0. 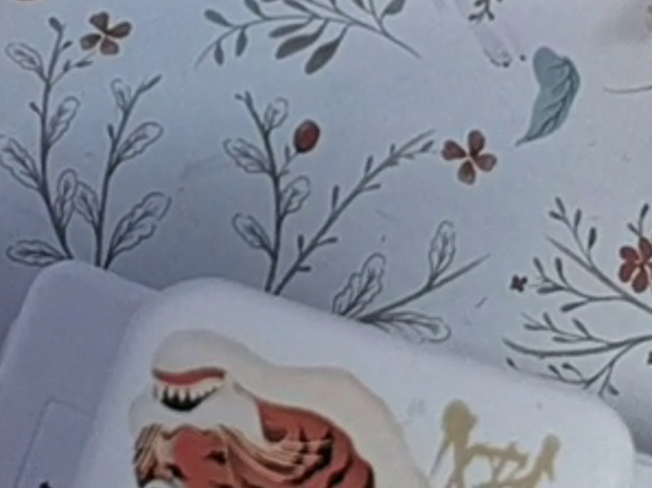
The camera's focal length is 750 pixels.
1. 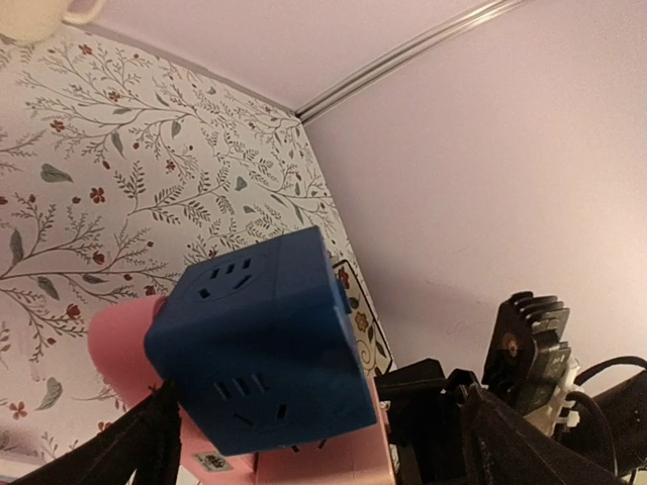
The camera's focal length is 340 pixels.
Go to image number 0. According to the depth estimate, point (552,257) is 16.9 centimetres from the camera.
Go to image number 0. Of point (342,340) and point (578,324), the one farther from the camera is point (578,324).
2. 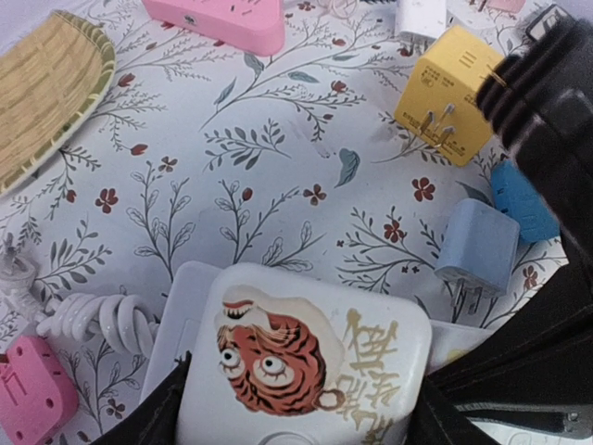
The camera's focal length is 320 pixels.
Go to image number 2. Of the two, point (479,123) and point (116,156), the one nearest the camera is point (479,123).
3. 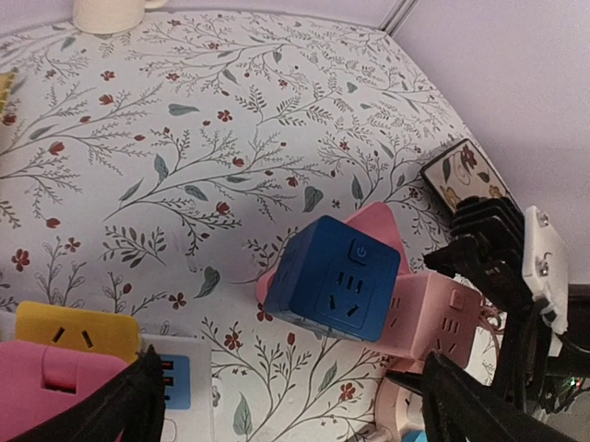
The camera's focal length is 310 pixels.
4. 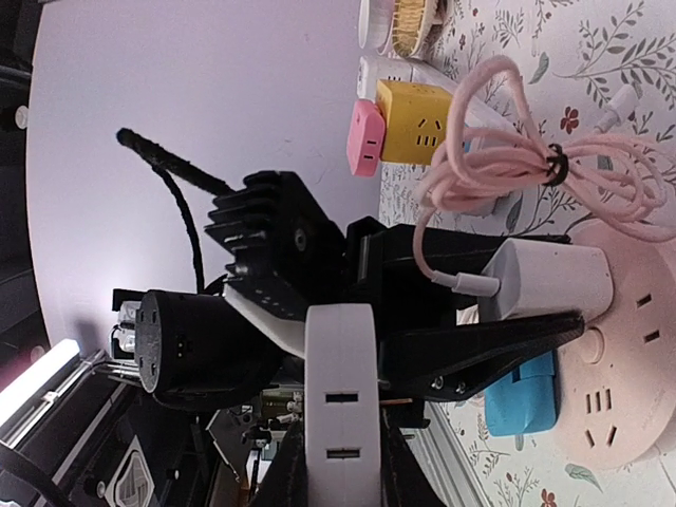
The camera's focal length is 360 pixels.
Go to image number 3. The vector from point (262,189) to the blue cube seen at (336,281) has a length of 14.4 centimetres.
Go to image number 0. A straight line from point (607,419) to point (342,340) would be 3.0 centimetres long.
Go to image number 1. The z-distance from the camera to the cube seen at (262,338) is 8.7 centimetres.
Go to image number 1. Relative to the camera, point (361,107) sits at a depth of 73.0 centimetres.
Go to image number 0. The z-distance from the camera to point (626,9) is 18.5 centimetres.
